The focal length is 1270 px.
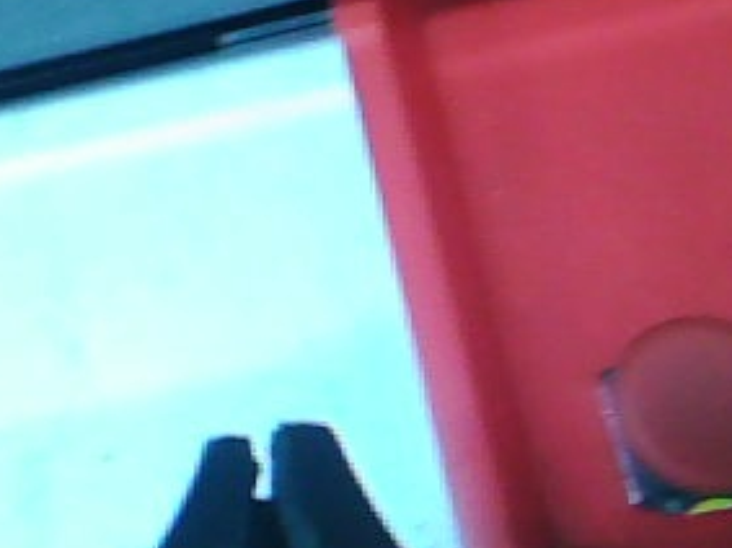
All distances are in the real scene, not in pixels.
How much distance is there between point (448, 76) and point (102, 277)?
0.122 meters

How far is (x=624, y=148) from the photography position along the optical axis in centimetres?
37.5

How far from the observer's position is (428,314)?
342mm

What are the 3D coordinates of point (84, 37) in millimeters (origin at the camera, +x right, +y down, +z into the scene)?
(-78, -65, 344)

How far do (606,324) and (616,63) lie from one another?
0.078 meters

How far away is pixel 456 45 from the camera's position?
1.271ft

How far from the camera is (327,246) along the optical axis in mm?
381

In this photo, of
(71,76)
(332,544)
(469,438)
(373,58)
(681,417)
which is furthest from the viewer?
(71,76)

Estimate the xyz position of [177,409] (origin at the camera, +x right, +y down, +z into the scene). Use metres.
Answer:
(-0.055, 0.040, 0.374)

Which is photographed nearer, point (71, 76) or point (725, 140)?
point (725, 140)

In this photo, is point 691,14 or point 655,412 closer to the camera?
point 655,412

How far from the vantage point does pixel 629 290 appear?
366mm

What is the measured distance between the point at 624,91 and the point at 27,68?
0.604ft

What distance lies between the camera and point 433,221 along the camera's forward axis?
34.9 cm

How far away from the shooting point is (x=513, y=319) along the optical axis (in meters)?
0.368

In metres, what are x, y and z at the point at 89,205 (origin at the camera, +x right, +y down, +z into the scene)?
(-0.086, -0.021, 0.391)

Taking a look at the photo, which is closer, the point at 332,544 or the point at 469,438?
the point at 332,544

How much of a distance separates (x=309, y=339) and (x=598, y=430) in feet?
0.278

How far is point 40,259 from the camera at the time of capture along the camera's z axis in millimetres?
389

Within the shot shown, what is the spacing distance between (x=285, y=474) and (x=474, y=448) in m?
0.232

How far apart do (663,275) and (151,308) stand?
5.85 inches

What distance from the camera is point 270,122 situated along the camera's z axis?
0.392m

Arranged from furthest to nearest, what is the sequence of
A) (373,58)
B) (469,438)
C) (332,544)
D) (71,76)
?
1. (71,76)
2. (373,58)
3. (469,438)
4. (332,544)
